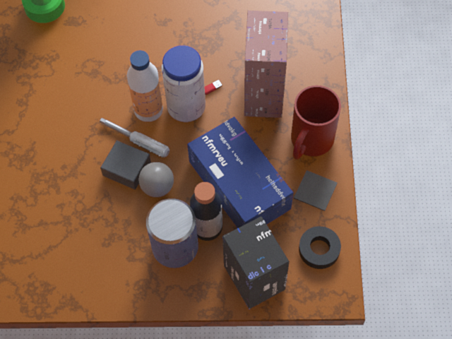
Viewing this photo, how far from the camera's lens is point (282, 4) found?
5.396 ft

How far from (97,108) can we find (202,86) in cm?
20.5

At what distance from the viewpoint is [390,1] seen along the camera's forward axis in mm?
2423

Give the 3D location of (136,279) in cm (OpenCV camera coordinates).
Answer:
(-14.1, 17.3, 141.2)

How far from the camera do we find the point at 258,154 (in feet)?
4.707

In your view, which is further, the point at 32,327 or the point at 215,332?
the point at 215,332

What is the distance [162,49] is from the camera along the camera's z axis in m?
1.604

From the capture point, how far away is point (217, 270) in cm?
141.7

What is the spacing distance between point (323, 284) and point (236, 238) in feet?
0.616

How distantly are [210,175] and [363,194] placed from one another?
2.722ft

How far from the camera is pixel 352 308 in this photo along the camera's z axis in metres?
1.386

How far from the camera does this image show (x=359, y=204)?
2.157 m

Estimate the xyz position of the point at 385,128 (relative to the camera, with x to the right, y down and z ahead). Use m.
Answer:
(0.400, -0.104, 2.249)

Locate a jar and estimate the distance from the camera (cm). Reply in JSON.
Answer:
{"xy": [183, 83], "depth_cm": 142.5}

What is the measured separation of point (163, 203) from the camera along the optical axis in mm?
1349

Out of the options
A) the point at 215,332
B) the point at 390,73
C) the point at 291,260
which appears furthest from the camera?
the point at 390,73

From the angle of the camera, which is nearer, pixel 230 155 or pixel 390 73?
pixel 230 155

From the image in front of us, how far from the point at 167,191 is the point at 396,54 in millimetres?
1104
